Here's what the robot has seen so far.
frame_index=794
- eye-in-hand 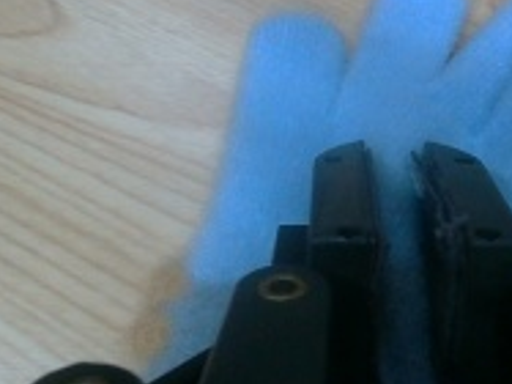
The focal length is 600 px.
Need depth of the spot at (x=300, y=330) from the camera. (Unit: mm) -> roughly 65 mm
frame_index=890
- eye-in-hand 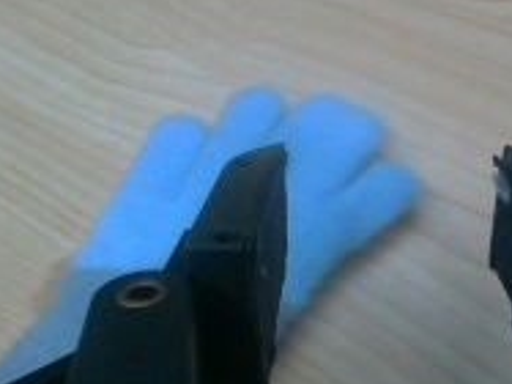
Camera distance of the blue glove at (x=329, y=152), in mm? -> roughly 185 mm
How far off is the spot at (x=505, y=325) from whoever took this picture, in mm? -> roughly 161 mm
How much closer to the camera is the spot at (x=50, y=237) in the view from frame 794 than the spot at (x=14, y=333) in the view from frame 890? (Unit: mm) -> 65 mm
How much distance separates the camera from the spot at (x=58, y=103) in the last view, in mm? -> roughly 227 mm
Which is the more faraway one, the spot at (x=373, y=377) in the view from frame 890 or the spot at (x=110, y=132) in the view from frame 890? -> the spot at (x=110, y=132) in the view from frame 890
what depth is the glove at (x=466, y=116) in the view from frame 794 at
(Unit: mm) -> roughly 102 mm
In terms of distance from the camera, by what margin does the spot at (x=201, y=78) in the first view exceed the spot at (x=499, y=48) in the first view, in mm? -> roughly 24 mm
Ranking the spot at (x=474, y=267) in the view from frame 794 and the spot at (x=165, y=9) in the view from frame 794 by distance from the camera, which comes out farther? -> the spot at (x=165, y=9) in the view from frame 794
